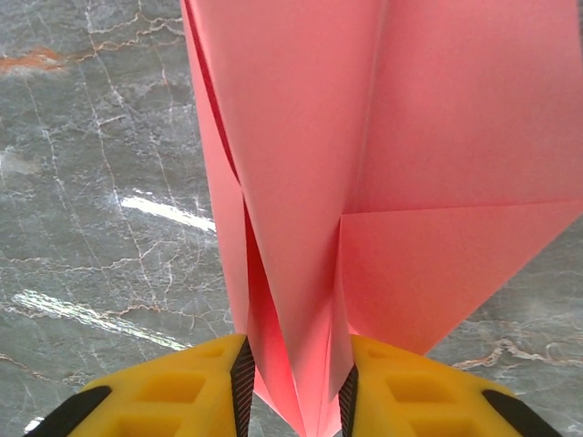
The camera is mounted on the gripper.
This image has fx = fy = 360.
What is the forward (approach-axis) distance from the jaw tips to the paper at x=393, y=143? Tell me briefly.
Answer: 0.7 in or so.
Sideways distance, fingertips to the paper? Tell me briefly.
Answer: For the paper: 0.9 in right.
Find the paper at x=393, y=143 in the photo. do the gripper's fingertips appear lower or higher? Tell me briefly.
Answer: In the photo, the gripper's fingertips appear lower than the paper at x=393, y=143.
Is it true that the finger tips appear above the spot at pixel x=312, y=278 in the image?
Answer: No.
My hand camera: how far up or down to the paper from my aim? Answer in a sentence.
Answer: Go 2.0 in up.
